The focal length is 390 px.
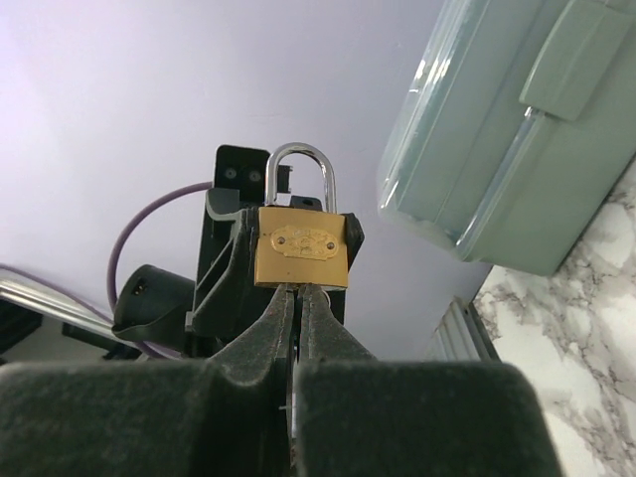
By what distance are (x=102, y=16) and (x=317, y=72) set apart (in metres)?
0.34

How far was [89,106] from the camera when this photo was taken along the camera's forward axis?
2.100ft

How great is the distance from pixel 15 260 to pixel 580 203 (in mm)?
975

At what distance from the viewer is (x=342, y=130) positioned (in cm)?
60.2

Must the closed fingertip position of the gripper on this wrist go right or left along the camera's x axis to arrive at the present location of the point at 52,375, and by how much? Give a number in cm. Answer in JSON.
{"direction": "left", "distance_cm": 1.8}

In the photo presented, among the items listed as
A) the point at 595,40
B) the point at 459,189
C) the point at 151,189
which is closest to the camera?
the point at 595,40

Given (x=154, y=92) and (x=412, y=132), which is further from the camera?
(x=154, y=92)

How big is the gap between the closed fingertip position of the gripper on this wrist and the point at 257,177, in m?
0.17

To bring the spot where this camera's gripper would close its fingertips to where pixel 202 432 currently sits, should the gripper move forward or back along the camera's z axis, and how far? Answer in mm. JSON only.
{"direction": "back", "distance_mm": 115}

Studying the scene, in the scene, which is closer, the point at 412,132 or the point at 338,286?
the point at 338,286

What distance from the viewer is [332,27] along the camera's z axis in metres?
0.55

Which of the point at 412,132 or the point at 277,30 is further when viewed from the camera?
the point at 277,30

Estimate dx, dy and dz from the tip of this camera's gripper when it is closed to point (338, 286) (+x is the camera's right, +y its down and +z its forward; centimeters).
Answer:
(1.2, -0.2, 0.2)

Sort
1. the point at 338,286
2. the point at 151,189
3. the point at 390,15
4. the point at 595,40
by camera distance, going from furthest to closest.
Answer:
the point at 151,189 → the point at 390,15 → the point at 595,40 → the point at 338,286

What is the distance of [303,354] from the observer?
82 millimetres

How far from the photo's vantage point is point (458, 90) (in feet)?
1.22

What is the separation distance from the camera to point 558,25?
1.056ft

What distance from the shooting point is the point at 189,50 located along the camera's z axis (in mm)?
585

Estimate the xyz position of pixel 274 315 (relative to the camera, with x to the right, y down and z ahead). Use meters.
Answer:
(-0.013, 0.020, 0.107)

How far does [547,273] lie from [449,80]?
0.24 m

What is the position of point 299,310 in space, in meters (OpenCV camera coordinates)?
(-0.006, 0.020, 0.112)

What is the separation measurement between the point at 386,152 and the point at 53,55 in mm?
555

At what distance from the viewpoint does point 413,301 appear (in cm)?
69.6

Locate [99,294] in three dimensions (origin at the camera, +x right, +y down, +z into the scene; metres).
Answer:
(-0.449, 0.108, 0.784)

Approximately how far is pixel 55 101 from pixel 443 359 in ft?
2.55

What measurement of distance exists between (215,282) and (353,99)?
458mm

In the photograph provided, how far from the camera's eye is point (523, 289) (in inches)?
19.15
